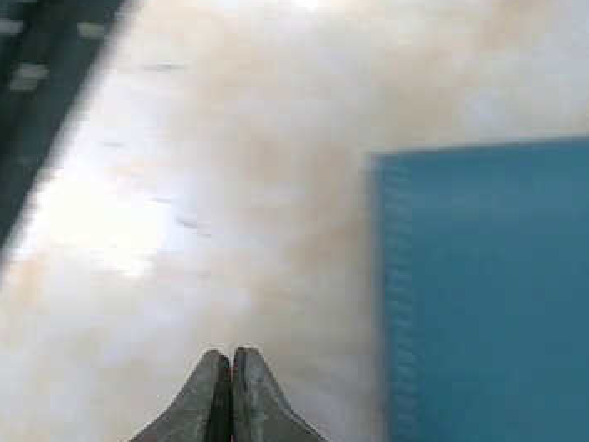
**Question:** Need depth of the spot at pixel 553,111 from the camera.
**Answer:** 14.7 centimetres

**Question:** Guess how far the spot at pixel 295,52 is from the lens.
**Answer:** 14.5 centimetres

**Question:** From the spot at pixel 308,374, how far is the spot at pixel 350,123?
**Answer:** 5.5 centimetres

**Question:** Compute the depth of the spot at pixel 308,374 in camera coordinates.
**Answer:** 15.8 centimetres

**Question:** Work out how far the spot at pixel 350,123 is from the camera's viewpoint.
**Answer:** 14.7 centimetres

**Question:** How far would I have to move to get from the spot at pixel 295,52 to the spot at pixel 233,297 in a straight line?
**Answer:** 5.2 centimetres

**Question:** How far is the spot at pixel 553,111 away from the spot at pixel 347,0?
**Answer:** 4.6 centimetres

